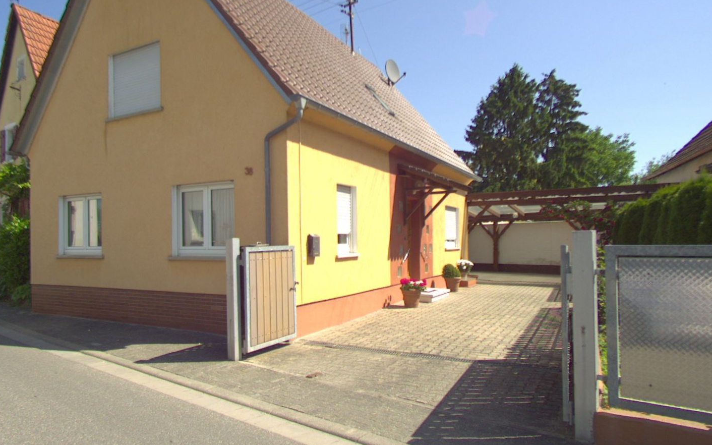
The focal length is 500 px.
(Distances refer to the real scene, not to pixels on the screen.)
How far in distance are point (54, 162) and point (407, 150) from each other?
7640 mm

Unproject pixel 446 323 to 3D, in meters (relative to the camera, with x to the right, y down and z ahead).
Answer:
(1.66, 1.81, 9.52)

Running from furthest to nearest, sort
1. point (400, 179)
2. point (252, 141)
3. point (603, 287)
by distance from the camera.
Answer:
point (400, 179)
point (252, 141)
point (603, 287)

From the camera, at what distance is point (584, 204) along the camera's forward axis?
1625 centimetres

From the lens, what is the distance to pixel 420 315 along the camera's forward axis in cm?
1056

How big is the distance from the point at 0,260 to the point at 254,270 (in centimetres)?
952

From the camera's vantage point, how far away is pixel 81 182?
979 centimetres

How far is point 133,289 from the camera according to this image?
8.99 meters

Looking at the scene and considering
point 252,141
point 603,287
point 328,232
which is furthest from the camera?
point 328,232

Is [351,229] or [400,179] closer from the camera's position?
[351,229]

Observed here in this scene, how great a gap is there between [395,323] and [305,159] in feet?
11.7

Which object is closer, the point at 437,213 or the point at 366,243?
the point at 366,243

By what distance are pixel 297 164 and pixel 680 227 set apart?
5.67 m

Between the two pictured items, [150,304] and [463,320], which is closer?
[150,304]

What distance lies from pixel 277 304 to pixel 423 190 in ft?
19.4

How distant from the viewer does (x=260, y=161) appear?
25.7ft

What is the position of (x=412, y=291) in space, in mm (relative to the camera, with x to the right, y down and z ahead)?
(1183, 1436, 10866)

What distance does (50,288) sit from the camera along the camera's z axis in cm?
1013

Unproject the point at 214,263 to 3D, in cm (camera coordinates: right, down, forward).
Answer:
(-235, 66, 812)

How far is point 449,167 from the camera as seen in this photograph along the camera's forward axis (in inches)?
555

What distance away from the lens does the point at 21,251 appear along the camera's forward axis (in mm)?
11863

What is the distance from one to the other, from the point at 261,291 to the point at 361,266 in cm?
343

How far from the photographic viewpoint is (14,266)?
39.1ft
